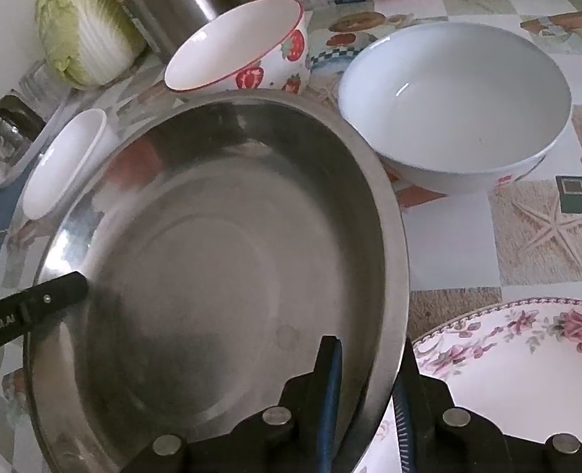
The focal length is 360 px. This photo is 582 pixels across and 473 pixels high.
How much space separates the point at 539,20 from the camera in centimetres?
21.7

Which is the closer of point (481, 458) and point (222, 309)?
point (481, 458)

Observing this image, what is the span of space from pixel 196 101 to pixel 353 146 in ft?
0.375

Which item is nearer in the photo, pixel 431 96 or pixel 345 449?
pixel 345 449

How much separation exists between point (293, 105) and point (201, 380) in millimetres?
139

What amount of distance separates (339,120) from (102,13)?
41.7 cm

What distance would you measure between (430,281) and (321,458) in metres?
0.118

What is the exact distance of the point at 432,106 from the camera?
7.04 inches

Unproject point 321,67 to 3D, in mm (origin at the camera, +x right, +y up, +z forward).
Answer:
(20, 138, 273)

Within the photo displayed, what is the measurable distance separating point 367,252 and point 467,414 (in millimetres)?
82

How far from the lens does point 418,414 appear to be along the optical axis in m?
0.074

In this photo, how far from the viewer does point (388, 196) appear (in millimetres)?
125

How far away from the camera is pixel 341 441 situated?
9.6 cm

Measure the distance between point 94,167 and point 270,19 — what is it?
179mm

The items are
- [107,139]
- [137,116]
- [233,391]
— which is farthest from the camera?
[137,116]

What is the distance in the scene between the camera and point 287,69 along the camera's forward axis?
22.3 centimetres

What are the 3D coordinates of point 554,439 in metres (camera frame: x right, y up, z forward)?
(0.055, -0.045, 0.054)

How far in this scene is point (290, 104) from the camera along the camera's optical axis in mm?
169

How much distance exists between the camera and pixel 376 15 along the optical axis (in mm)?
288

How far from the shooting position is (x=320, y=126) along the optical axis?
156 mm

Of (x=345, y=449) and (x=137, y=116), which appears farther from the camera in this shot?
(x=137, y=116)

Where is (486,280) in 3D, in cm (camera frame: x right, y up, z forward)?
(9.2, -2.1, 15.2)

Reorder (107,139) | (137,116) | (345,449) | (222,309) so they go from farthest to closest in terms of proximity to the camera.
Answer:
(137,116) → (107,139) → (222,309) → (345,449)
